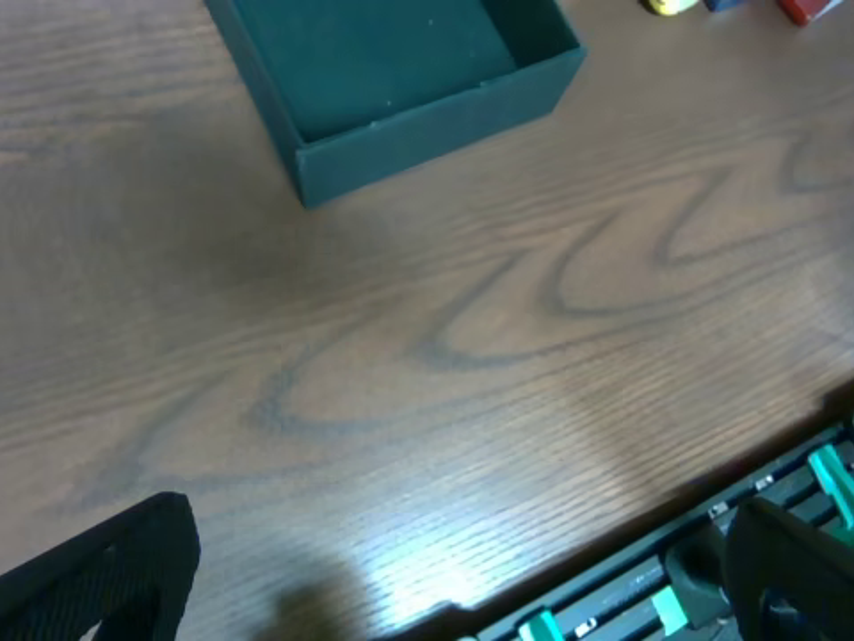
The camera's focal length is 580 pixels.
For a straight-on approach to the dark teal matte cardboard box seen at (x=386, y=79), shift the end effector 5.1 cm left and 4.5 cm up.
Along the tool axis, the dark teal matte cardboard box seen at (x=386, y=79) sits beyond the tool tip by 39.2 cm.
